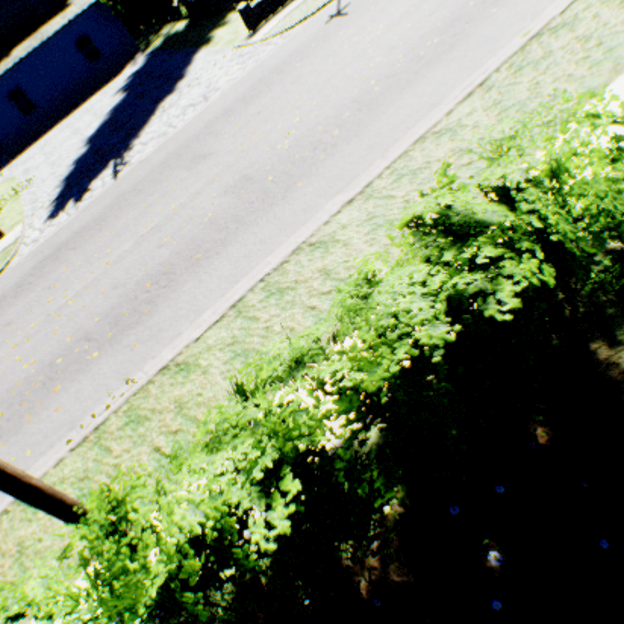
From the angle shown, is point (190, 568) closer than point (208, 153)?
Yes

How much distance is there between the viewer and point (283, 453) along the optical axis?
134 inches

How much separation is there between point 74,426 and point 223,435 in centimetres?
488

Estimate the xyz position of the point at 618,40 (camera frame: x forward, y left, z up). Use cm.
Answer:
(707, -428, 384)

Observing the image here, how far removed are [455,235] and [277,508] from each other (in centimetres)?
233

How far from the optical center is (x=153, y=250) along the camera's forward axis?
989 centimetres

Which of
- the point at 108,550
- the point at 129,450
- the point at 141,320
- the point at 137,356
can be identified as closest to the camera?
the point at 108,550

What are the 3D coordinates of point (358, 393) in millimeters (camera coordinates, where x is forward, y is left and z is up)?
(3445, -305, -552)

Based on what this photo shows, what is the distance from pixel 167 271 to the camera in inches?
357

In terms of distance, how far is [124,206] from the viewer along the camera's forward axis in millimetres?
12288

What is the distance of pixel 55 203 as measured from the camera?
1552cm

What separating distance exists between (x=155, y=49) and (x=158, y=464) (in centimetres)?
2712

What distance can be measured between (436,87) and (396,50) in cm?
247

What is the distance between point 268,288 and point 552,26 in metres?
6.35

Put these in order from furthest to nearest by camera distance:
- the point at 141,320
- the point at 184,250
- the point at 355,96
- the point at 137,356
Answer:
1. the point at 355,96
2. the point at 184,250
3. the point at 141,320
4. the point at 137,356

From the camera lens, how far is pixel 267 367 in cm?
372

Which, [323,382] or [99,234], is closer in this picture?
[323,382]

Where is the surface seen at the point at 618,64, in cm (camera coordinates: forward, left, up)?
(674, -407, 333)

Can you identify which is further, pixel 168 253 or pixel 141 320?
pixel 168 253

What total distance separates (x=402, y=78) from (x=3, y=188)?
67.2 ft

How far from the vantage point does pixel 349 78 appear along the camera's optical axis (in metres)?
10.8

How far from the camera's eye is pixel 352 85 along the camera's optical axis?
1048 centimetres

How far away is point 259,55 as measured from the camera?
49.7 feet
